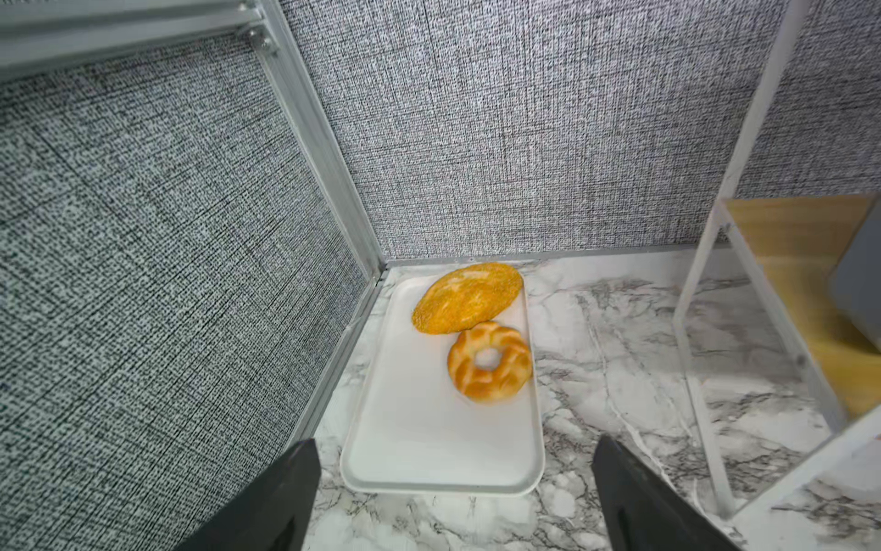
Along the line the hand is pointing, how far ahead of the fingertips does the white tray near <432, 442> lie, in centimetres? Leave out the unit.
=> 16.0
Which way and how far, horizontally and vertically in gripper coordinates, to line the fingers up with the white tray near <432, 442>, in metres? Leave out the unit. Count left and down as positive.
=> [+0.019, +0.209]
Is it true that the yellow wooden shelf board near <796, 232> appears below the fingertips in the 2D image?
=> no
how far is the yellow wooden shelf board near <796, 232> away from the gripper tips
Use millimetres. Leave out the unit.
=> 302
